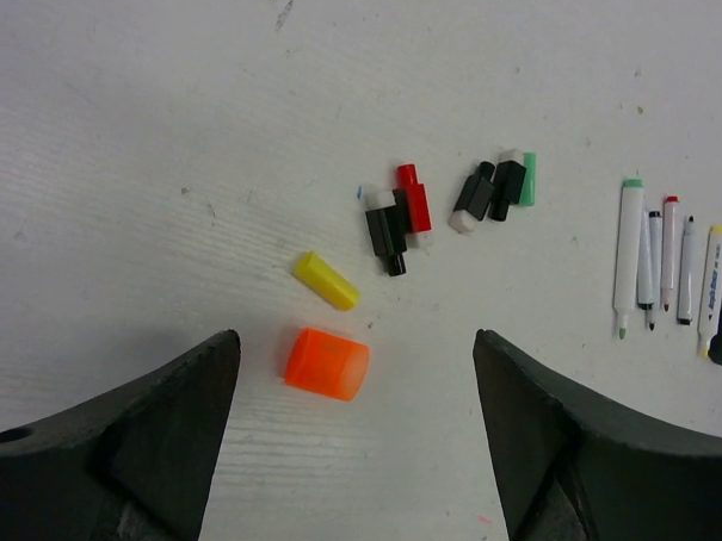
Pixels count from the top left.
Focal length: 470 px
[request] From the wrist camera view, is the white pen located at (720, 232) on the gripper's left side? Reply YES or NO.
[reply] NO
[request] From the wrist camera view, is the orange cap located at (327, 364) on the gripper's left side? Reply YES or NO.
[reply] YES
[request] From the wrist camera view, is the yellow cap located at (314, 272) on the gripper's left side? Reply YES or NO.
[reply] YES
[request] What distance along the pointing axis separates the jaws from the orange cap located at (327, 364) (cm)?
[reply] 1.9 cm
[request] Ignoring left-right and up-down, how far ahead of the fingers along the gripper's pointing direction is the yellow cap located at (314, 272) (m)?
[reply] 0.050 m
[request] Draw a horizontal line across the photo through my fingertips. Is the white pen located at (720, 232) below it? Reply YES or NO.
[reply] NO
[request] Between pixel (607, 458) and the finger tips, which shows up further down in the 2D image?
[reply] pixel (607, 458)
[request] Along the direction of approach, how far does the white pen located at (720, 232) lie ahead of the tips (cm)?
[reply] 19.6 cm
